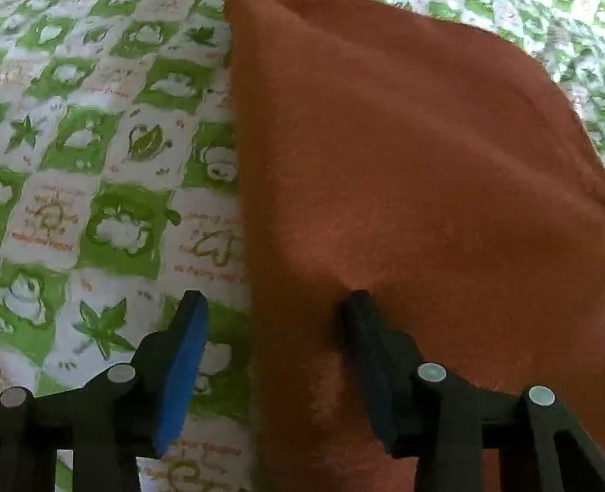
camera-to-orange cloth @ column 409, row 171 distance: 14.1 centimeters
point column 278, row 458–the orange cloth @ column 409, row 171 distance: 11.2 centimeters
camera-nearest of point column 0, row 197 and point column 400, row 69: point column 0, row 197
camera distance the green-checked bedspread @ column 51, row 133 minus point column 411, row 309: 4.4 centimeters
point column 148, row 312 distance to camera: 13.7 centimeters
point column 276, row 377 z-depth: 11.2 centimeters
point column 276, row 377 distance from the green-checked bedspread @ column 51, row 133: 16.7 centimeters
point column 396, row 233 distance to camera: 12.9 centimeters
